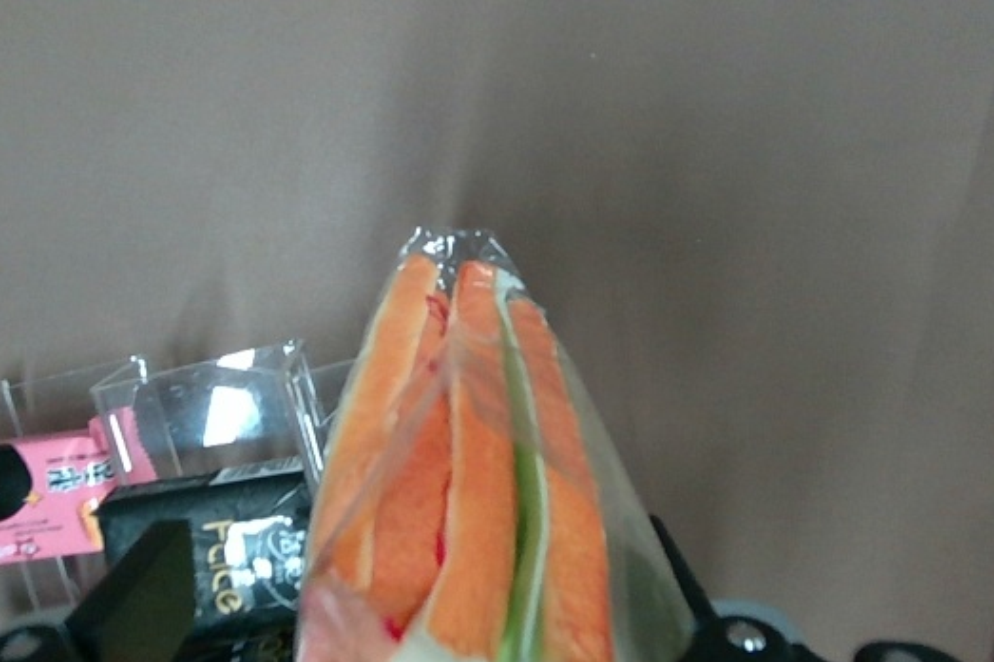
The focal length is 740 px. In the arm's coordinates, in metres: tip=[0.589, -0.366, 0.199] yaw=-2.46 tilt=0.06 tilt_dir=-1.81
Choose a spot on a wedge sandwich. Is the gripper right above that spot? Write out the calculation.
Wedge sandwich: at (462, 482)
Where the gripper would land: (414, 524)
Error right in the image ≈ 0.009 m
Error up in the image ≈ 0.018 m
Image right, in the arm's axes = (cos(yaw), sin(yaw)) = (cos(-2.46), sin(-2.46)) = (-0.777, -0.630)
Image up, in the arm's axes = (-sin(yaw), cos(yaw)) = (0.630, -0.777)
Move = error right × image right + error up × image up = 0.009 × (-0.777, -0.630) + 0.018 × (0.630, -0.777) = (0.004, -0.020) m
Goal = tip + move = (0.589, -0.366) + (0.004, -0.020) = (0.593, -0.386) m
Distance to move = √(0.004² + (-0.020)²) = 0.02040 m
Lined up (within 0.02 m)? 0.02040 ≥ 0.02, so no
